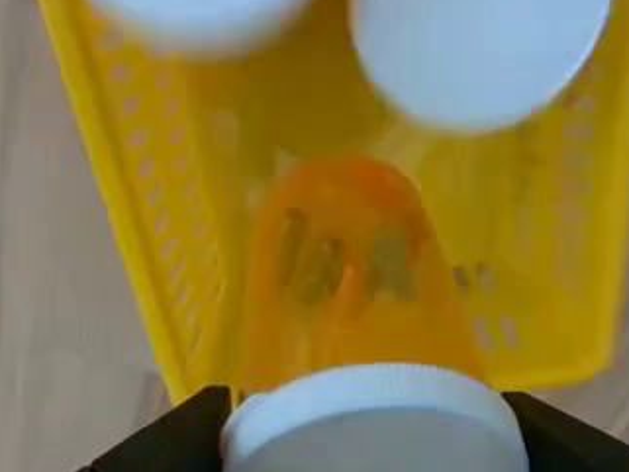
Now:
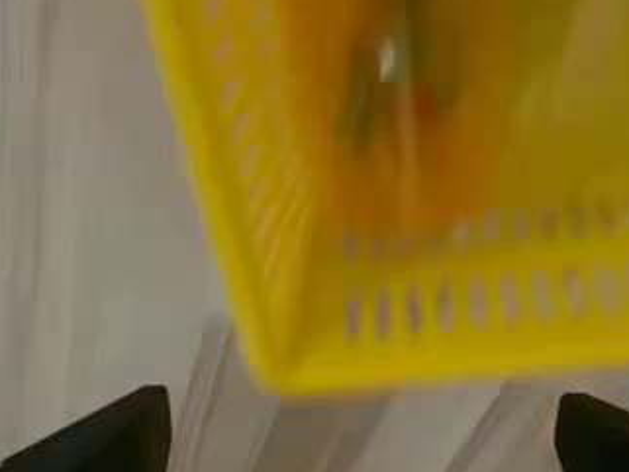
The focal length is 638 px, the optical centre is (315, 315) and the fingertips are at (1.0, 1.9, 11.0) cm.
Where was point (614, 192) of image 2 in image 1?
[466, 265]
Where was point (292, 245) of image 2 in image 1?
[211, 309]
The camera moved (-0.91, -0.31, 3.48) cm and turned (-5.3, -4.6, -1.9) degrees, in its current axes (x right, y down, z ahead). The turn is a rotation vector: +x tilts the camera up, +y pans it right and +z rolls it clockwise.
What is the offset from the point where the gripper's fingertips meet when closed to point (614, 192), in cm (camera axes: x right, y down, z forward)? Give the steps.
Match in image 1: (466, 265)
Lens distortion: small
With the camera's turn undone = (466, 265) rotated by (5.3, 4.6, 1.9) degrees = (526, 209)
Shift in x = 526 - 614 = -88 px
Pixels from centre = 526 - 315 = 211 px
Depth = (focal length * move right - pixels from centre * move ahead) / shift = (638 * (-0.91) - 211 * 3.48) / (-88) = (-580.58 - 734.28) / (-88) = -1314.86 / (-88) = 14.9 cm
Right of the camera = (x - centre x) * depth / focal length = (614 - 315) * 14.9 / 638 = 7.0 cm
Down from the camera = (y - centre y) * depth / focal length = (192 - 315) * 14.9 / 638 = -2.9 cm
Offset = (right, down, depth) - fingertips = (7.0, -2.9, 14.9) - (1.0, 1.9, 11.0) = (6.0, -4.8, 3.9) cm
Is that point where the fingertips would close? no
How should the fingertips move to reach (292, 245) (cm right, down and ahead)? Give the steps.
Match in image 1: (211, 309)
Lens distortion: small
With the camera's turn undone = (211, 309) rotated by (5.3, 4.6, 1.9) degrees = (264, 247)
Shift in x = 264 - 292 = -28 px
Pixels from centre = 264 - 315 = -51 px
Depth = (focal length * move right - pixels from centre * move ahead) / shift = (638 * (-0.91) - (-51) * 3.48) / (-28) = (-580.58 - (-177.48)) / (-28) = -403.1 / (-28) = 14.4 cm
Right of the camera = (x - centre x) * depth / focal length = (292 - 315) * 14.4 / 638 = -0.5 cm
Down from the camera = (y - centre y) * depth / focal length = (245 - 315) * 14.4 / 638 = -1.6 cm
Offset = (right, down, depth) - fingertips = (-0.5, -1.6, 14.4) - (1.0, 1.9, 11.0) = (-1.5, -3.5, 3.4) cm
Is that point where the fingertips would close? no
